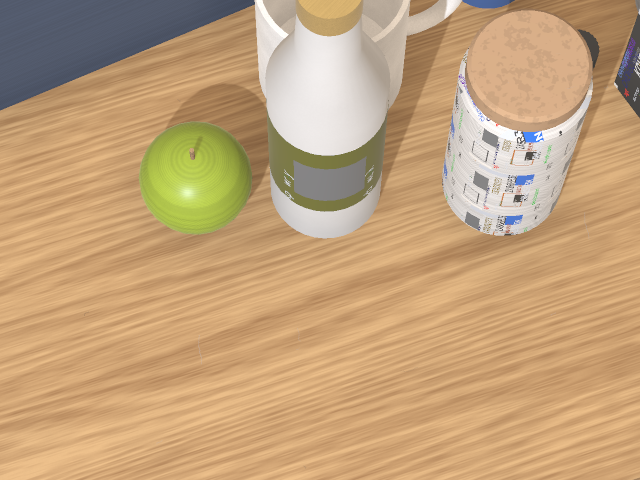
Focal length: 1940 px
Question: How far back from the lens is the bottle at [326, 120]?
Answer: 91.2 cm

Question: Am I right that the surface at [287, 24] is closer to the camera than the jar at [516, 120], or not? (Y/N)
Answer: N

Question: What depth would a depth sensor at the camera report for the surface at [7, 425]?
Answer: 101.2 cm

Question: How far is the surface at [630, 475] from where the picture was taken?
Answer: 100.5 cm

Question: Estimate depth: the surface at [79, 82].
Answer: 108.1 cm

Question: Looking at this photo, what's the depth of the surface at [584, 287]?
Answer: 104.0 cm

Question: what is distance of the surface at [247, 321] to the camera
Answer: 103.3 cm

